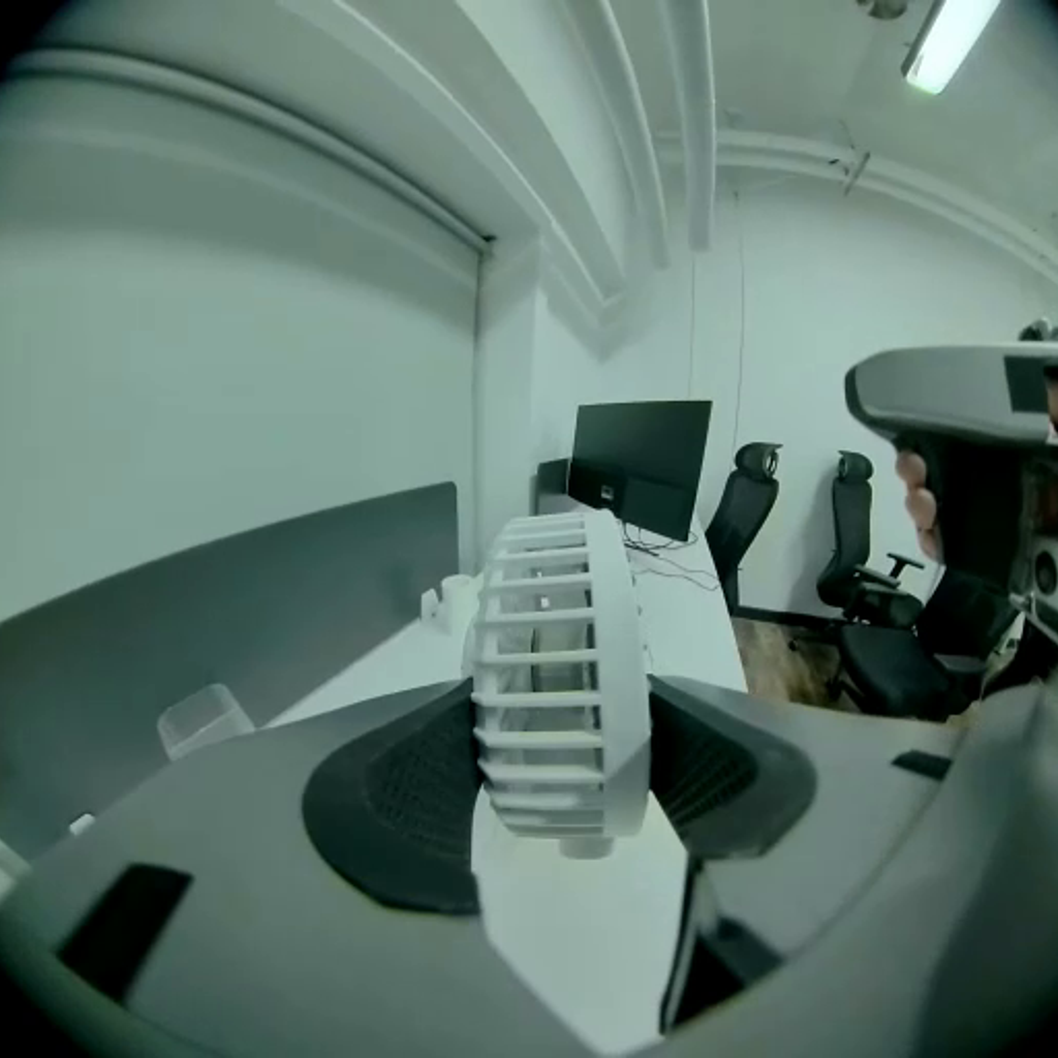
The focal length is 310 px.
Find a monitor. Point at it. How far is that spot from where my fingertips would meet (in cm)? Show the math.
Where the fingertips would meet: at (576, 669), depth ~ 11.0 cm
Monitor: at (637, 463), depth ~ 88.0 cm
Forward = object depth - fingertip depth = 88.0 - 11.0 = 77.0 cm
Right of the fingertips ~ 23.0 cm
Down from the fingertips ~ -23.4 cm
Total distance = sqrt(forward**2 + right**2 + down**2) = sqrt(77.0**2 + 23.0**2 + (-23.4)**2) = 83.7 cm
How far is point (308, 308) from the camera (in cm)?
43.0
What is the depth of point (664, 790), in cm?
6.9
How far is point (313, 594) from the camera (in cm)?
33.3
